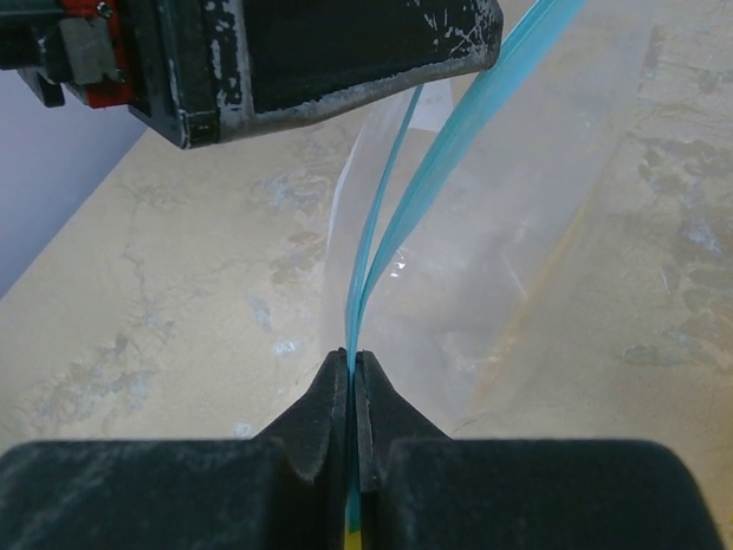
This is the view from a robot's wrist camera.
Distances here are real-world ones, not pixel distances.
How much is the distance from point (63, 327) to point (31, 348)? 3.9 cm.
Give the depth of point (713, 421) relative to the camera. 28.4 cm.
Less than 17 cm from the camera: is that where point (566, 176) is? No.
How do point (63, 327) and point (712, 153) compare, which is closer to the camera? Point (712, 153).
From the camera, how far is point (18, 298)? 52.0 cm.
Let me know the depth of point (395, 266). 39.2 cm.
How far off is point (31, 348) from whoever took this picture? 48.2 cm.
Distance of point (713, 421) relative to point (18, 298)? 60.3 cm.
